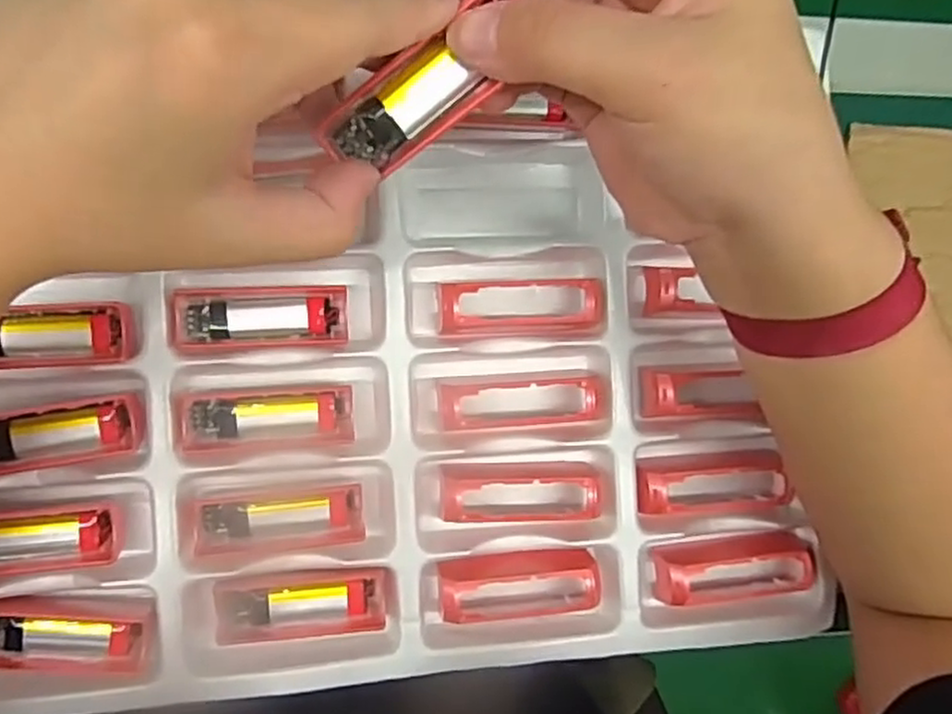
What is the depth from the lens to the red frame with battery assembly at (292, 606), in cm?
33.7
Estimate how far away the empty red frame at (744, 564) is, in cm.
36.3
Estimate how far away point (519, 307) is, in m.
0.336
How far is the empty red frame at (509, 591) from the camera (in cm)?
34.6
